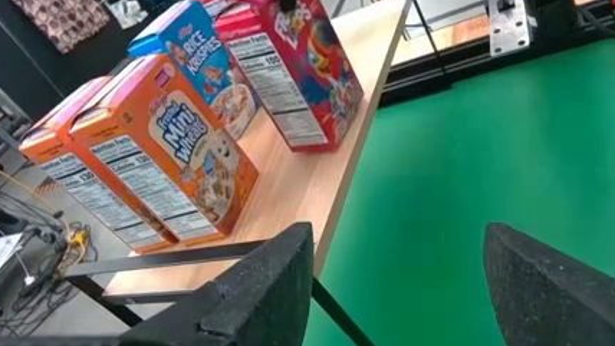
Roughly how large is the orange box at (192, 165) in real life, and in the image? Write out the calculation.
Actual size ≈ 12.7 cm
Endpoints: (107, 85), (241, 211)
Apparent size = √((241 − 107)² + (211 − 85)²) = 184 px
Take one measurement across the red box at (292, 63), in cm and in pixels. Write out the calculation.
Actual size ≈ 7.8 cm
Endpoints: (252, 89), (335, 36)
Apparent size = √((335 − 252)² + (89 − 36)²) = 98 px
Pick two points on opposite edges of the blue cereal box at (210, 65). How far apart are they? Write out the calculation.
Actual size ≈ 12.0 cm
Endpoints: (154, 20), (255, 101)
Apparent size = √((255 − 154)² + (101 − 20)²) = 129 px
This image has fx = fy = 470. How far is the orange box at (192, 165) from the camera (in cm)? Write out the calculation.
Depth = focal length × actual size / apparent size = 470 × 12.7 / 184 = 32.4 cm
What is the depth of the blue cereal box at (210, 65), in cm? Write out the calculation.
Depth = focal length × actual size / apparent size = 470 × 12.0 / 129 = 43.7 cm
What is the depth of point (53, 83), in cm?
467.9
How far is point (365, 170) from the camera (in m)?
0.584
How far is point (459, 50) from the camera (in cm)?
65.9
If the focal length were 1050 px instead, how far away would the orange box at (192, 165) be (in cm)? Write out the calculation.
Depth = focal length × actual size / apparent size = 1050 × 12.7 / 184 = 72.5 cm
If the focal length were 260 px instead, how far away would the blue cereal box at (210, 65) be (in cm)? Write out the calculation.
Depth = focal length × actual size / apparent size = 260 × 12.0 / 129 = 24.2 cm
